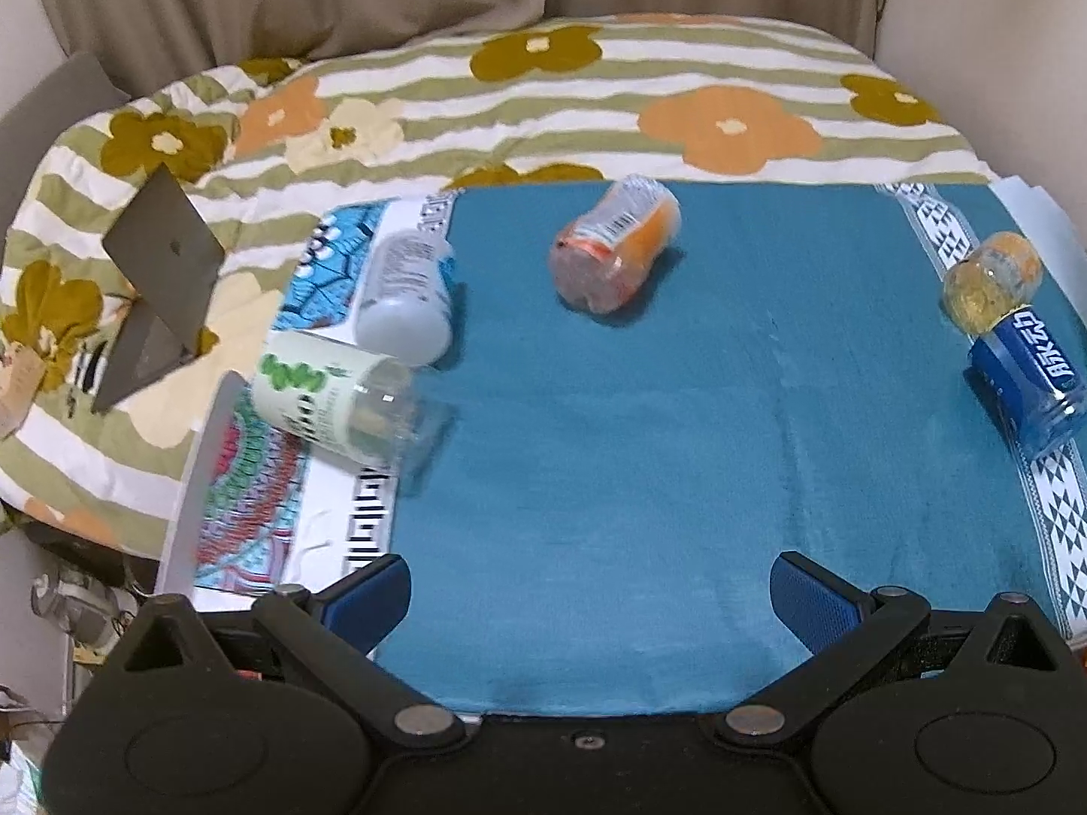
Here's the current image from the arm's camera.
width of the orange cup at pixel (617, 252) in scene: 5.6 cm
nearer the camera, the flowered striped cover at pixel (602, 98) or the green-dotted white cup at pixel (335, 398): the green-dotted white cup
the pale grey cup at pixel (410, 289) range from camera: 30.3 cm
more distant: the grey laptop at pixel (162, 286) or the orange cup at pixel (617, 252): the grey laptop
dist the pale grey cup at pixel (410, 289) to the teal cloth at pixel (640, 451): 15.9 cm
